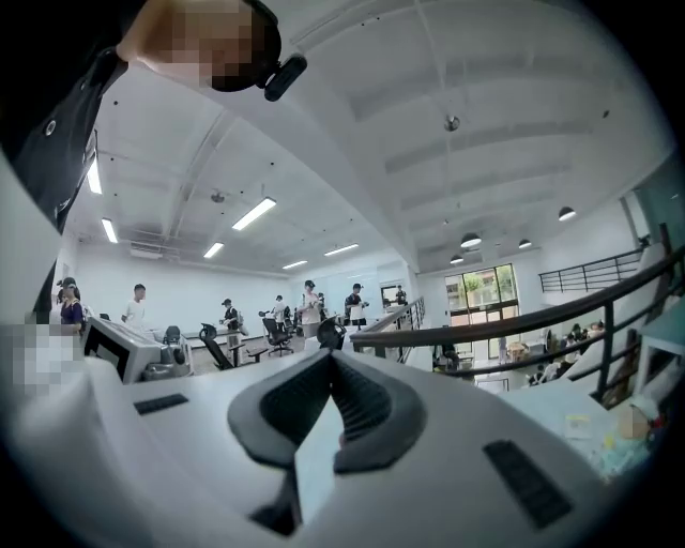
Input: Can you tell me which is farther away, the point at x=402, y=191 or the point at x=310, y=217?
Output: the point at x=310, y=217
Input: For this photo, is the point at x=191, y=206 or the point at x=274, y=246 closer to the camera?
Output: the point at x=191, y=206
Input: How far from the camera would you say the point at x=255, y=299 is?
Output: 20.4ft
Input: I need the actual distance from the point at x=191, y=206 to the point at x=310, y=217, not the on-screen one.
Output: 10.2ft
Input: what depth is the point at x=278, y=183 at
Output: 9.7ft
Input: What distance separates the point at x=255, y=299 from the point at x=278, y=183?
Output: 15.9ft
